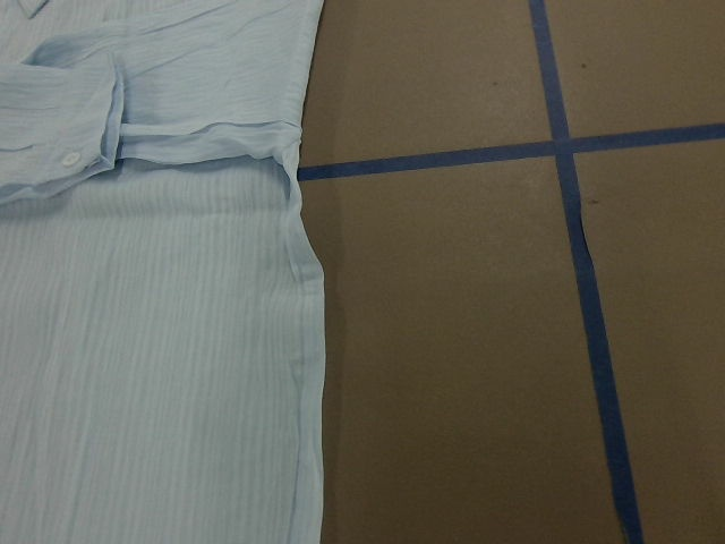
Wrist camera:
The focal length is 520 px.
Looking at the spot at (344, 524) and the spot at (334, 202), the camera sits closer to the spot at (344, 524).
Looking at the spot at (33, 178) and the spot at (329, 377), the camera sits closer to the spot at (329, 377).
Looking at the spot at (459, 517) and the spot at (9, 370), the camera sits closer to the spot at (459, 517).
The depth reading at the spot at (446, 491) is 24.8 cm.
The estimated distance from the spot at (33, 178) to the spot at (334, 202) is 21.4 cm.
